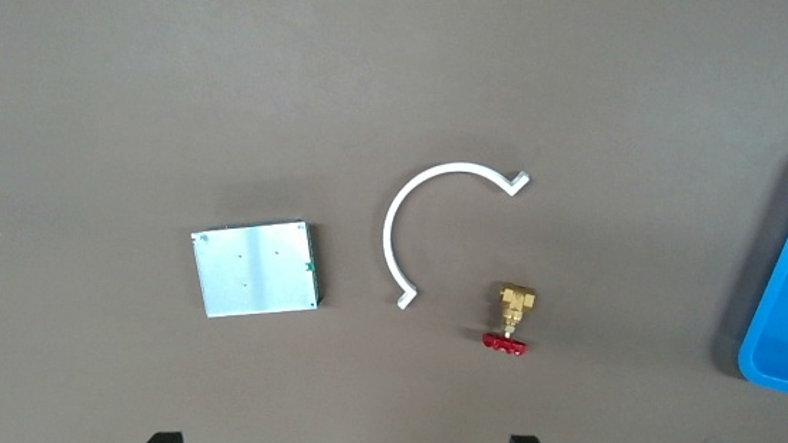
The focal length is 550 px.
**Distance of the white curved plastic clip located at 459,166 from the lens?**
~0.589 meters

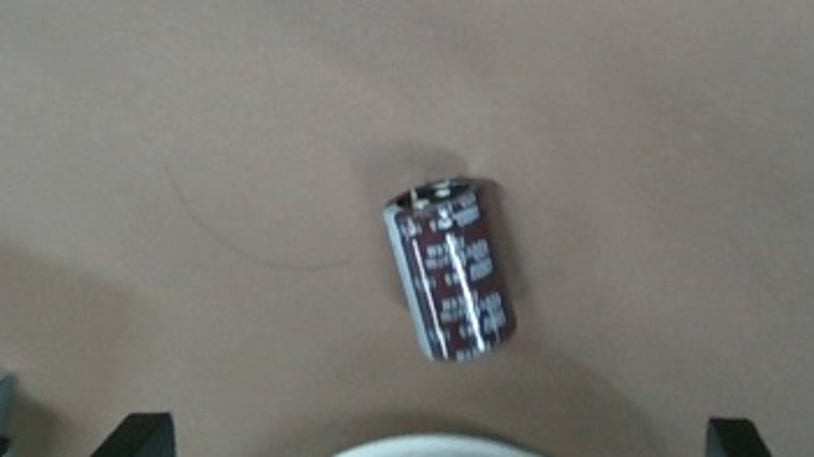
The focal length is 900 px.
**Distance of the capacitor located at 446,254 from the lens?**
~0.251 meters

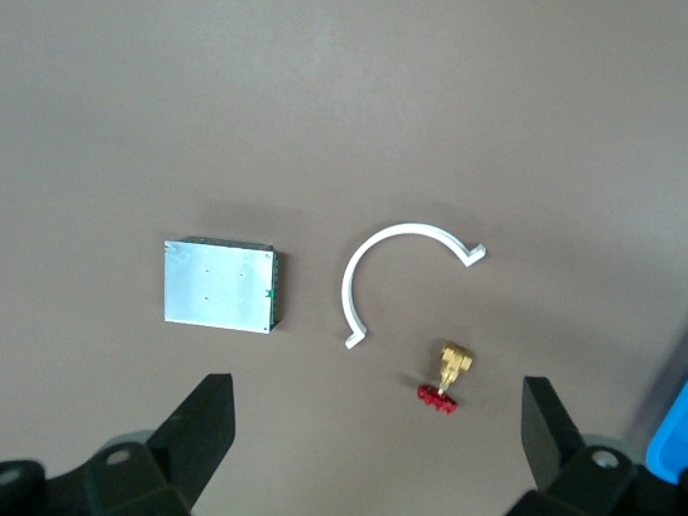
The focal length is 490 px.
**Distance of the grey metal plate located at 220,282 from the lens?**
~0.568 meters

